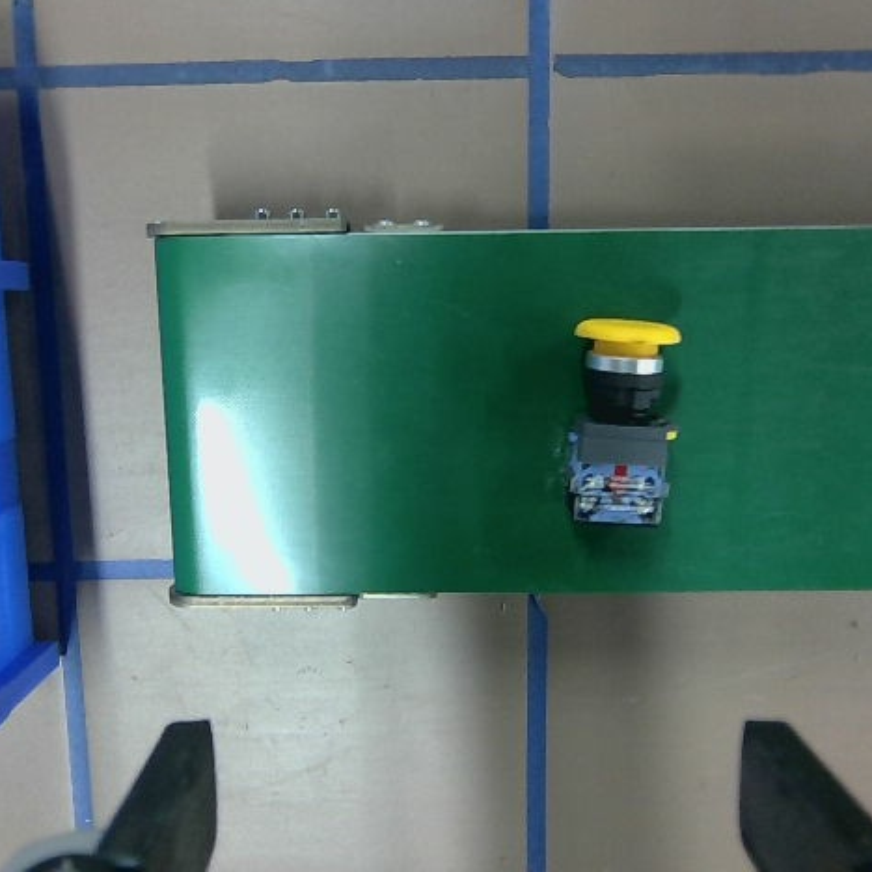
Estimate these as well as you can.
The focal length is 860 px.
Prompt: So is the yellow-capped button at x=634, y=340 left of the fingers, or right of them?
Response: Right.

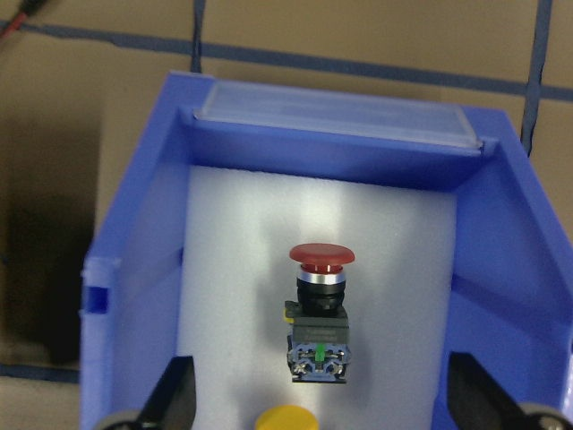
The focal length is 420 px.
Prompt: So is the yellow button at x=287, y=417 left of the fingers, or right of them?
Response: Left.

